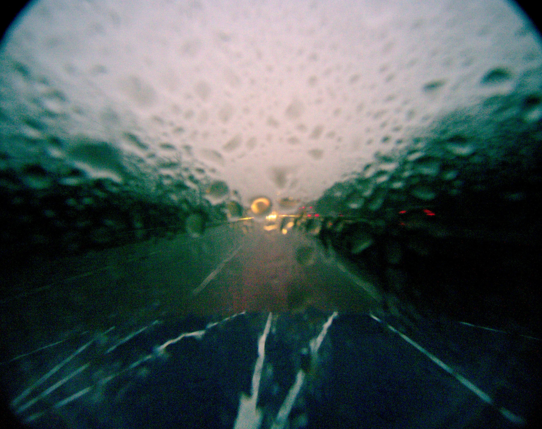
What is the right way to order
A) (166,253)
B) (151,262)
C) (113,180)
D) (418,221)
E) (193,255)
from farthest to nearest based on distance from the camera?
(113,180) > (418,221) > (166,253) > (193,255) > (151,262)

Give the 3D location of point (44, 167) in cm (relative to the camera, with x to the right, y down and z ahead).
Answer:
(-4751, -1021, 3978)

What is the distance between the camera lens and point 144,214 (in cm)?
4490

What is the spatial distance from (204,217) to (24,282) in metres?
71.3

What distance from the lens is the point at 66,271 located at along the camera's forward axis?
6.51 meters

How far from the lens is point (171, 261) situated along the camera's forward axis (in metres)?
7.30

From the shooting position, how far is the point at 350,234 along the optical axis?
353 inches

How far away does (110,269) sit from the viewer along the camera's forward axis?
6.54 metres

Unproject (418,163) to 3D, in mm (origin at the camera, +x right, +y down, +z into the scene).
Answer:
(35659, -13019, 46385)

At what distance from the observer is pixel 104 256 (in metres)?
8.87

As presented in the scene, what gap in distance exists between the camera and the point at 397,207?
59.4 meters

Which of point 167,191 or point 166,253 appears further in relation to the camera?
point 167,191

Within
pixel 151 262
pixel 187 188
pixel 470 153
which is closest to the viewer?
pixel 151 262

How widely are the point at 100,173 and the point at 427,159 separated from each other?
7880 centimetres

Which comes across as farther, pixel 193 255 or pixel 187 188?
pixel 187 188

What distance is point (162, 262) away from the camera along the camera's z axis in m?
7.28

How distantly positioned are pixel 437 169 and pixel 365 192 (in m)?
34.3

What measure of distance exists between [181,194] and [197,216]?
26.1ft

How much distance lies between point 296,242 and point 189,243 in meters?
6.71

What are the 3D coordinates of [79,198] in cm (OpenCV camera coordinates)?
(-2721, -253, 2685)

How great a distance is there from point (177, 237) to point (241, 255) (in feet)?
39.5

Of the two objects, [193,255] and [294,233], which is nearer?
[193,255]

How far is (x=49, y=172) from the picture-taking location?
3390 centimetres
